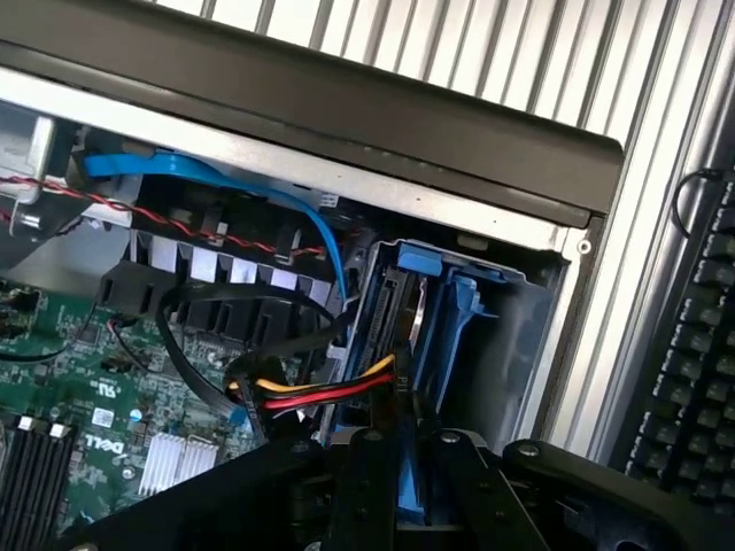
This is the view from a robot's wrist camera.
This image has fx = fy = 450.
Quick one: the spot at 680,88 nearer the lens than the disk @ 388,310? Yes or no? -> No
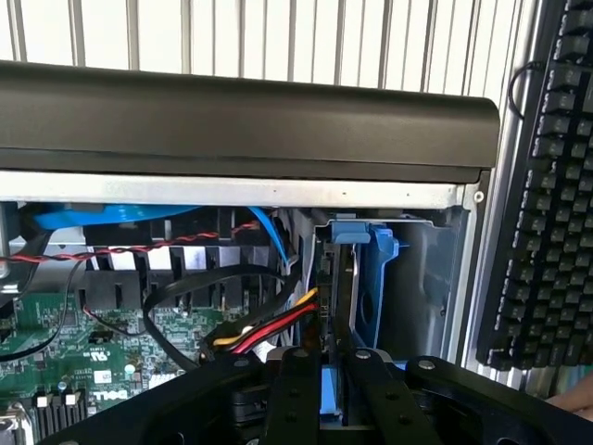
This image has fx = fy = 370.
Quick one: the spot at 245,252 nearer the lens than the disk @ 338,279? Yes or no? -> No
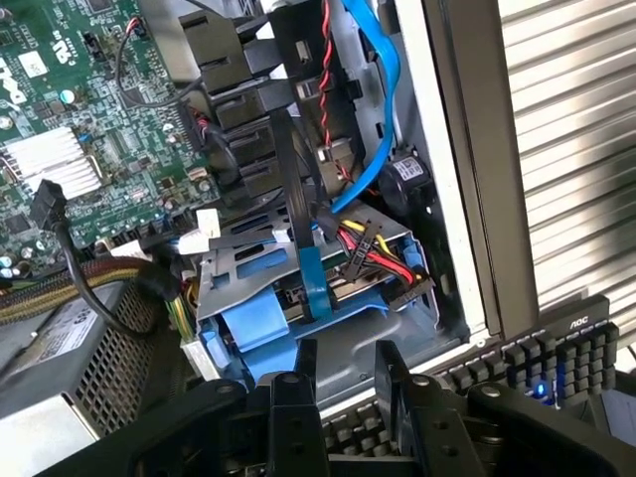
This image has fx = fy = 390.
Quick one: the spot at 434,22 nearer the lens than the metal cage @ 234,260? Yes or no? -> Yes
